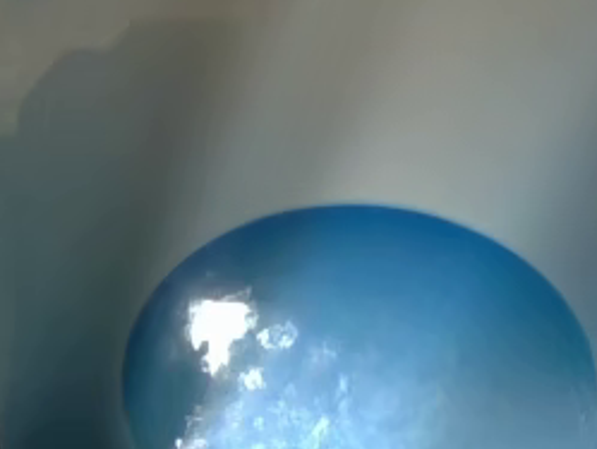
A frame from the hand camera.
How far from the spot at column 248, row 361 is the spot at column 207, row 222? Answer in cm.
1.4 cm

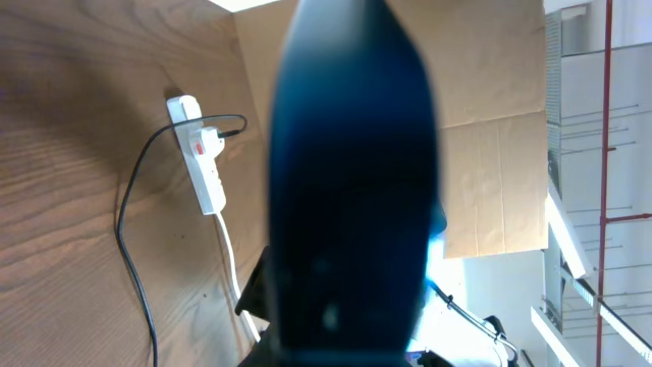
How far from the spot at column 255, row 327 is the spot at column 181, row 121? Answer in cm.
45.1 cm

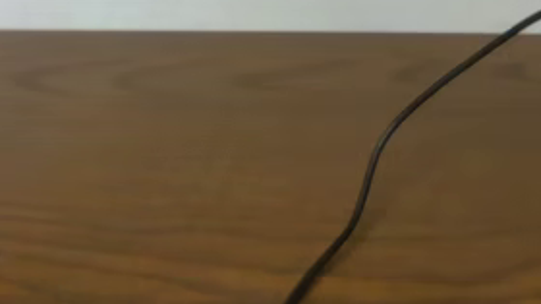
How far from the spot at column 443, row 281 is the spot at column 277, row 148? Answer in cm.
16.7 cm

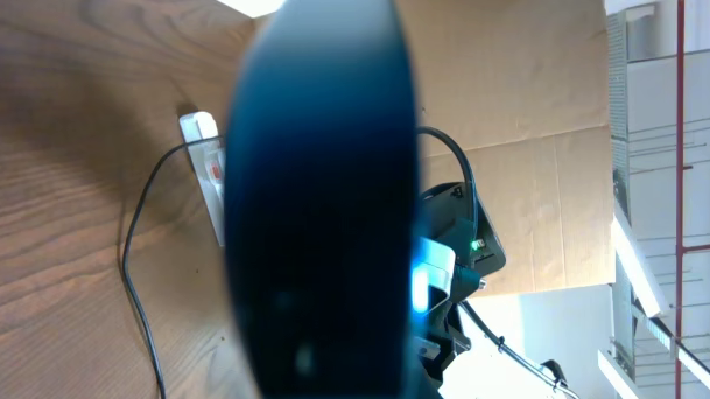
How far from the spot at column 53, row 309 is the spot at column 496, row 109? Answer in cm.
83.5 cm

